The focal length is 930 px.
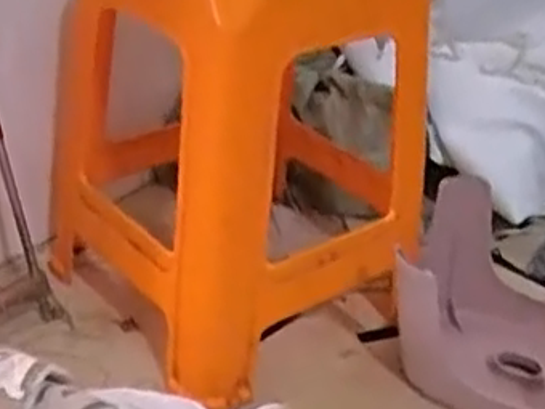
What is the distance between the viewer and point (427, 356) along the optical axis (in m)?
1.090

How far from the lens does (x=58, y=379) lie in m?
0.693

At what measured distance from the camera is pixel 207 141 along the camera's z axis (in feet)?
3.035

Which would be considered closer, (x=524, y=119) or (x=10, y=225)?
(x=10, y=225)

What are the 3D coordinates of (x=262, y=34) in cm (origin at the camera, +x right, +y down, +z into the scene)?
(-1.0, -15.9, 87.0)

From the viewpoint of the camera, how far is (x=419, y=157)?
1102 mm

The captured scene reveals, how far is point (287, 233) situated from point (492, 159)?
0.388 m

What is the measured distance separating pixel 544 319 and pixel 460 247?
0.141 metres

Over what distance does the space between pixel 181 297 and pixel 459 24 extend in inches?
30.97

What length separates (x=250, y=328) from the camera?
0.981 meters

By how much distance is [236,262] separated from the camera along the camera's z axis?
0.956 meters

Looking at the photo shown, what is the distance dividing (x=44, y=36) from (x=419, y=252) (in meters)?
0.535

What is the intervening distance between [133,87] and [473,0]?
0.662m

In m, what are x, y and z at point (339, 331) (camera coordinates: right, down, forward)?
(0.079, 0.152, 1.119)

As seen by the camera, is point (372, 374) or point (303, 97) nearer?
point (372, 374)

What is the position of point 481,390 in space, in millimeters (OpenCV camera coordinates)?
(240, 214, 1081)

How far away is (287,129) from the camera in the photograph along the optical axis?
3.846ft

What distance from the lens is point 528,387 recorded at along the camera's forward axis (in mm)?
1069

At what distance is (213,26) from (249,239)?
0.231 meters

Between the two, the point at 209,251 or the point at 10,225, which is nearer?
the point at 209,251

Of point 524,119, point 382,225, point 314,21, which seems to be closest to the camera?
point 314,21

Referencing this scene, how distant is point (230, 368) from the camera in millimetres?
966

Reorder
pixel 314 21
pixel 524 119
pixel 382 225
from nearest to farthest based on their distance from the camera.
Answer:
pixel 314 21 → pixel 382 225 → pixel 524 119
